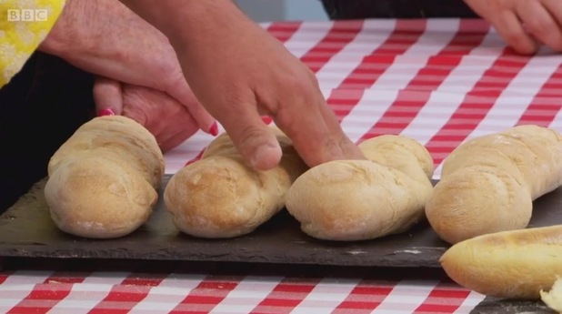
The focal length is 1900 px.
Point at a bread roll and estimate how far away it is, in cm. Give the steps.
Position in the image: (365, 191)
Edges: (296, 217), (432, 167)
Apparent size = sqrt((432 - 296)**2 + (217 - 167)**2) = 145 px
Real size ~ 9.5 cm
Depth = focal length * real size / apparent size = 1900 * 9.5 / 145 = 124.5 cm
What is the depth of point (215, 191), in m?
1.251
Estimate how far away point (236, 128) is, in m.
1.275
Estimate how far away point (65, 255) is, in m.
1.237
